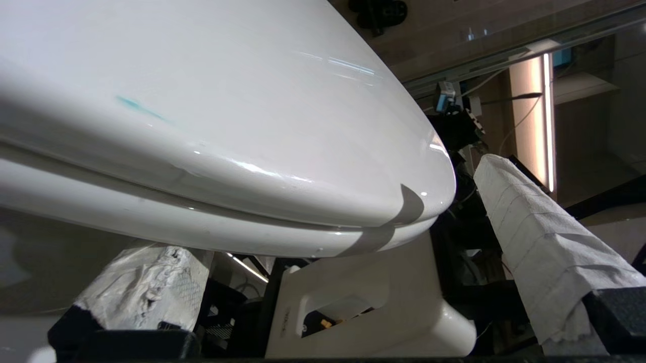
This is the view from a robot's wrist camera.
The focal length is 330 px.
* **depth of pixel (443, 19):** 168.6 cm
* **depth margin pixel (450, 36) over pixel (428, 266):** 136.7 cm
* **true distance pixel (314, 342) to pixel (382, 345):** 9.4 cm
